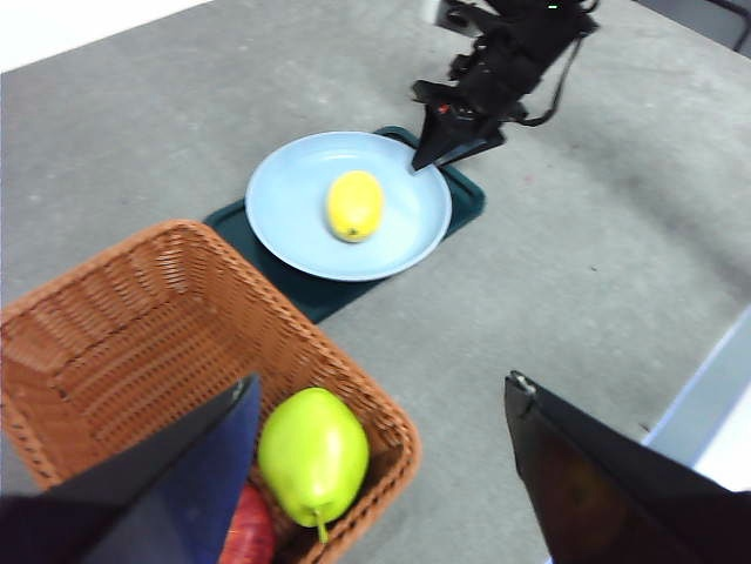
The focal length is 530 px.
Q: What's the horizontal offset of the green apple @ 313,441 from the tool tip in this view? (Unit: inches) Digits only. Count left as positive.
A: 1.7
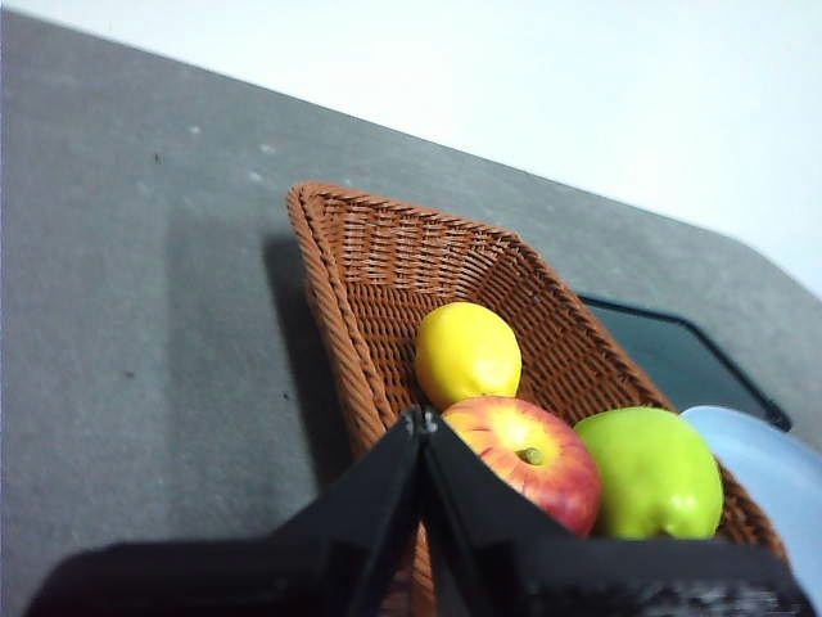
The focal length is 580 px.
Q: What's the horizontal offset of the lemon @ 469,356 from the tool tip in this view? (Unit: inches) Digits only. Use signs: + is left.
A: -1.0
